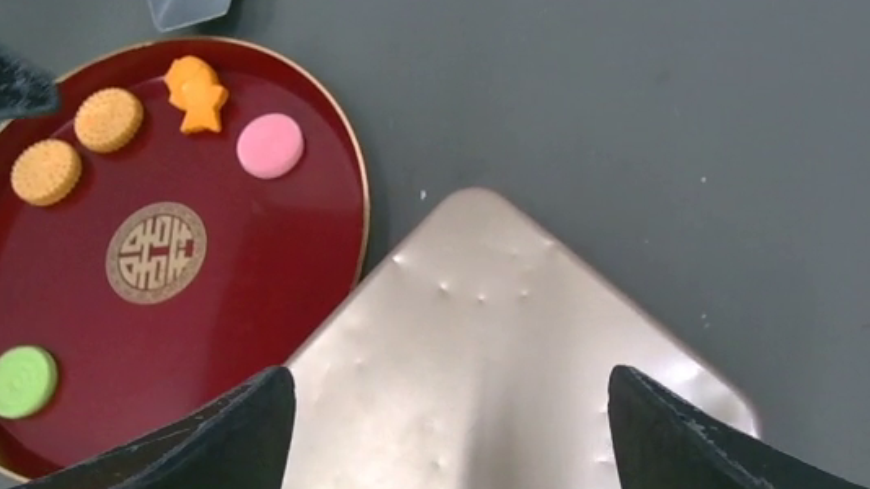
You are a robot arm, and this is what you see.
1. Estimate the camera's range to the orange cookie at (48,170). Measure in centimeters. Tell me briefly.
The orange cookie at (48,170) has a depth from the camera of 43.3 centimeters.
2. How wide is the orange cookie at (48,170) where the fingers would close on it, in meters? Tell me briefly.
The width across the orange cookie at (48,170) works out to 0.048 meters.
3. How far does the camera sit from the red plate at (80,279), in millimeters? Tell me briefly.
The range from the camera to the red plate at (80,279) is 414 millimeters.
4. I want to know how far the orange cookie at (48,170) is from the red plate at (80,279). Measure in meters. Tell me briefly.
Straight-line distance, the orange cookie at (48,170) to the red plate at (80,279): 0.085 meters.
